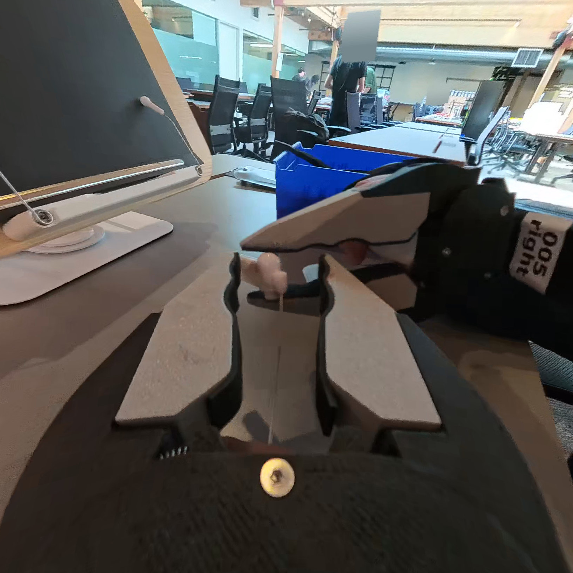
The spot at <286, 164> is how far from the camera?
45.5 cm

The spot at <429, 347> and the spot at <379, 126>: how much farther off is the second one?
343.9 cm

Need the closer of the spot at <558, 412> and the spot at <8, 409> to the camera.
the spot at <8, 409>

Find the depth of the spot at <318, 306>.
29.2 cm

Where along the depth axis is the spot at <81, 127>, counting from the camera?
24.3 cm

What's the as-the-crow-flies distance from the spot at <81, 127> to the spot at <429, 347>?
31.7 cm

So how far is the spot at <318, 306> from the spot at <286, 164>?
27.5 cm

